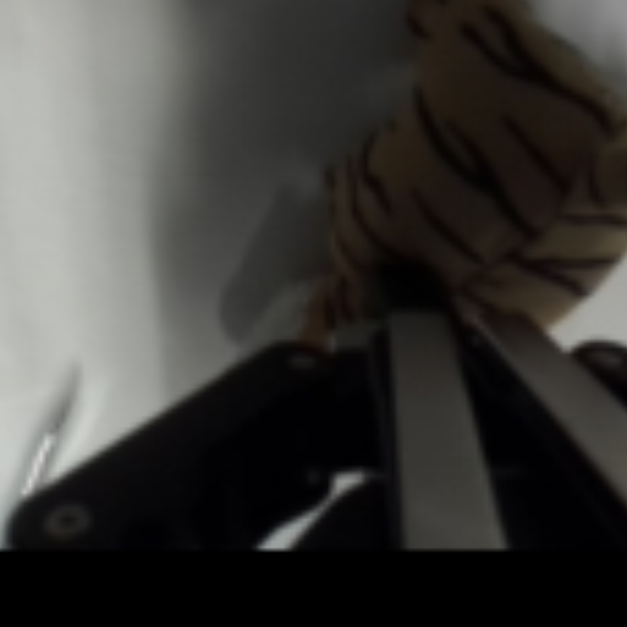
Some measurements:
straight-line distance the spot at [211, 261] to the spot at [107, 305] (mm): 38
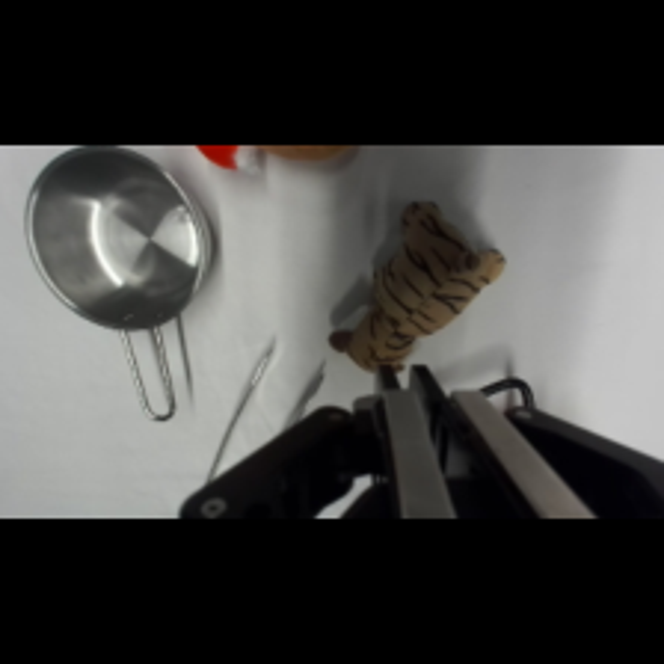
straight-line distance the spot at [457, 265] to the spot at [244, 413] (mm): 243
